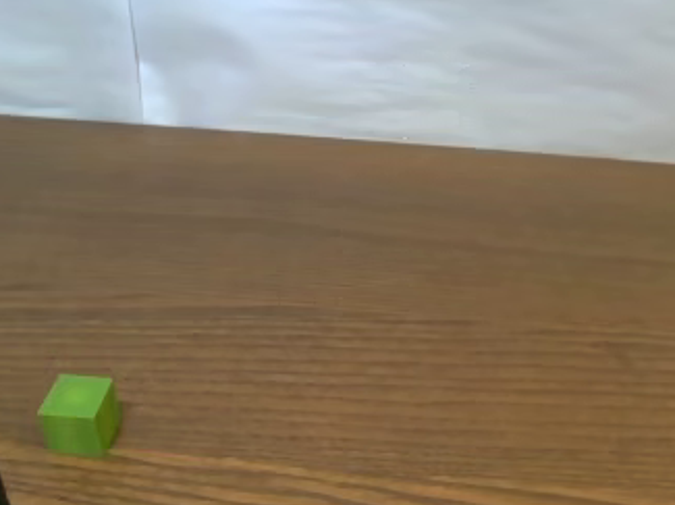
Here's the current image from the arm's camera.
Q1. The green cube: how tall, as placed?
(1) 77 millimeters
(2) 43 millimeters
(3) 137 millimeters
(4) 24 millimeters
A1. 4

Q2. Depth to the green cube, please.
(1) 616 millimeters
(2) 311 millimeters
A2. 2

